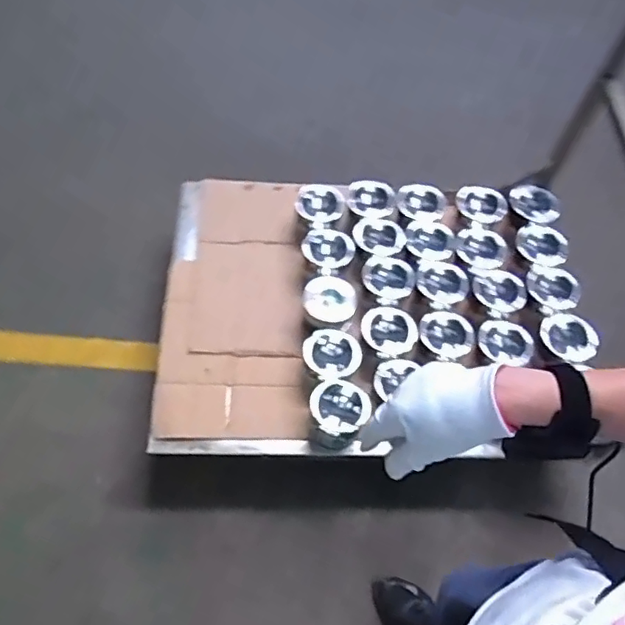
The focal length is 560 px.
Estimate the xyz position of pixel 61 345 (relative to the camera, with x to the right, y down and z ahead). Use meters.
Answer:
(-0.621, 0.081, 1.389)

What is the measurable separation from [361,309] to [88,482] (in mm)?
731

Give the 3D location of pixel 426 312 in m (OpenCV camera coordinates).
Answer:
(0.267, -0.001, 1.315)

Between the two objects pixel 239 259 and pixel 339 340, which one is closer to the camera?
pixel 339 340

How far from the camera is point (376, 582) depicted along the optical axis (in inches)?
47.34

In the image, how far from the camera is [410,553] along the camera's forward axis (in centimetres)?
120.8

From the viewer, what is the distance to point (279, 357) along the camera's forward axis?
1.278 m

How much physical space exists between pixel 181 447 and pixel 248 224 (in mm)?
570

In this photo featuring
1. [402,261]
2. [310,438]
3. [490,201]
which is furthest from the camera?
[490,201]

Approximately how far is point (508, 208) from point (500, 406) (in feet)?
3.519

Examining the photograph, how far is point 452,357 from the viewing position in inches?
48.43

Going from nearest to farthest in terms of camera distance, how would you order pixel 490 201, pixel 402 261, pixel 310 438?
pixel 310 438
pixel 402 261
pixel 490 201

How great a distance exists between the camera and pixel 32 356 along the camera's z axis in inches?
54.85

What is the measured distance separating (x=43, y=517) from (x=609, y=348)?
4.565 feet

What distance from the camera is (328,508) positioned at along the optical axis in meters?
1.297

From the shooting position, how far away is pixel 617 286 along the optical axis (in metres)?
1.353

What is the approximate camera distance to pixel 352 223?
54.53 inches

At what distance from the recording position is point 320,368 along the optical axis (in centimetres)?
117.2

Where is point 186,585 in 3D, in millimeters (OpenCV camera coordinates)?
(-282, 613, 1260)

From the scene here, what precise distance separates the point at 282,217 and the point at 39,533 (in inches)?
35.94

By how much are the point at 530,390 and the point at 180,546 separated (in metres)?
1.053

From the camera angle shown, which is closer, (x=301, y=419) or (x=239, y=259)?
(x=301, y=419)

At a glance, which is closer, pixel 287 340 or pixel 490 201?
pixel 287 340
